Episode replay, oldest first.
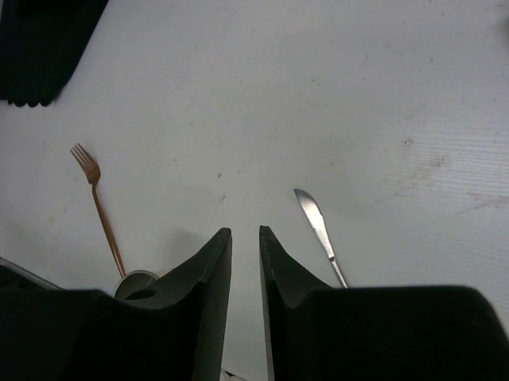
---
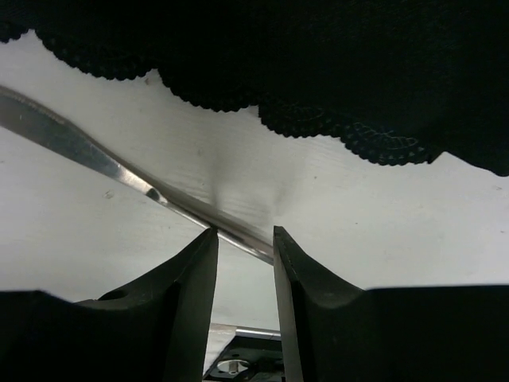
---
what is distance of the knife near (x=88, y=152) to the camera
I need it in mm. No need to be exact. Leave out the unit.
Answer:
125
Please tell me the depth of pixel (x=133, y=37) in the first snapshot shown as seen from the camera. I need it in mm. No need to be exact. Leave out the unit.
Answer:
450
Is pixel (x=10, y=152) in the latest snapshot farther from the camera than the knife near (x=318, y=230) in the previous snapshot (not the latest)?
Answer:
no
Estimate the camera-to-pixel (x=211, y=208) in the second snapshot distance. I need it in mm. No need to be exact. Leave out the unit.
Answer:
151
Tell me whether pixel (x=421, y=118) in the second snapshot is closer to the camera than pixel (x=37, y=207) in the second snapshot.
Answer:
yes
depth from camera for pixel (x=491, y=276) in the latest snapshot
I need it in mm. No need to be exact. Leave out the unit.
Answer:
212
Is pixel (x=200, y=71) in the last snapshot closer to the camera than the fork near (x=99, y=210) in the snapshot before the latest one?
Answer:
yes
